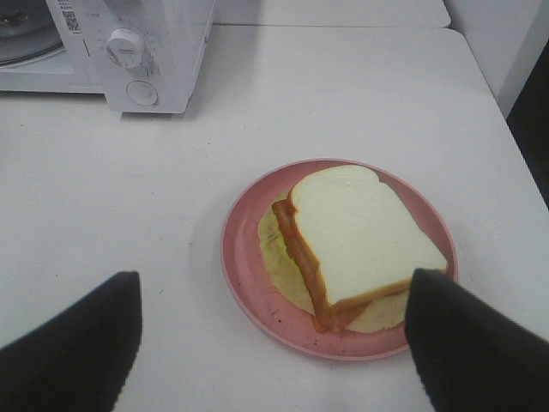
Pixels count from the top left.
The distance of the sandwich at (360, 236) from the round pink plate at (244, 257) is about 11.0 cm.
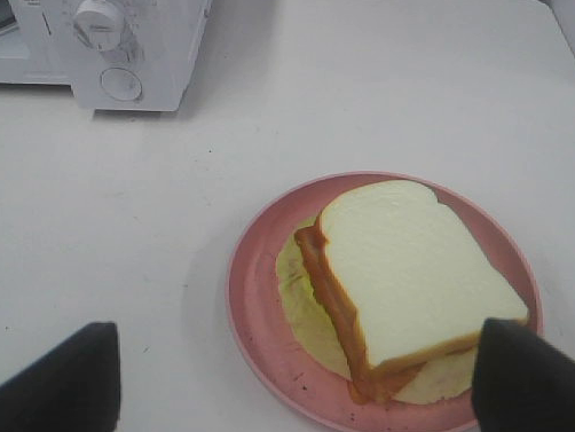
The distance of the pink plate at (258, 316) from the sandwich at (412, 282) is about 10.9 cm.
